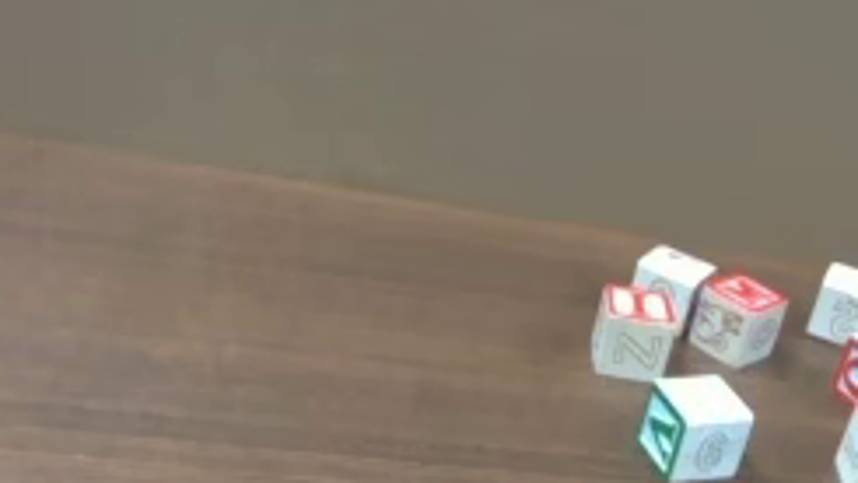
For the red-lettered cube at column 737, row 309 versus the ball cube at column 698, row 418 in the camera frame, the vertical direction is up.
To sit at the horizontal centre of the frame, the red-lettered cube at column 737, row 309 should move left.
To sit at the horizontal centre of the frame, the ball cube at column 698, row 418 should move left.
